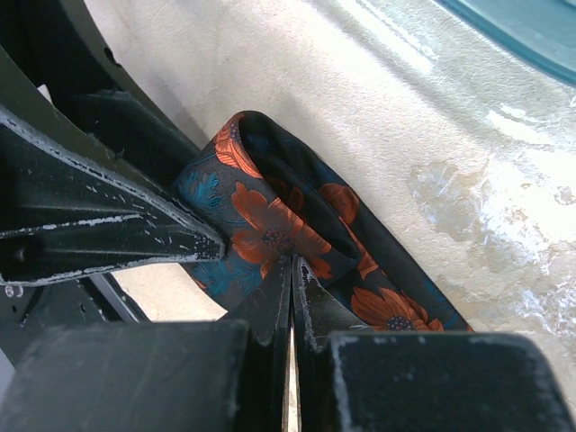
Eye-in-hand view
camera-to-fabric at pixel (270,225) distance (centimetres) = 13
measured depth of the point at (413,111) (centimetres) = 15
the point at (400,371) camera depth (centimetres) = 3
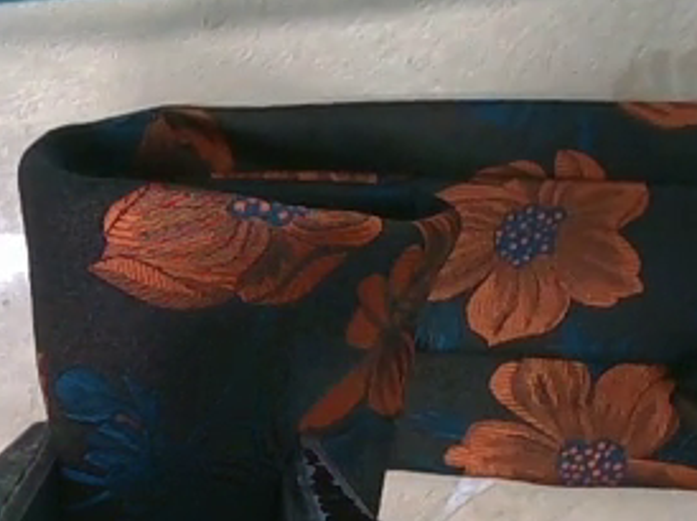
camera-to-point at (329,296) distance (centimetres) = 12
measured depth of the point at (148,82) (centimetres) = 17
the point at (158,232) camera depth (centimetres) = 11
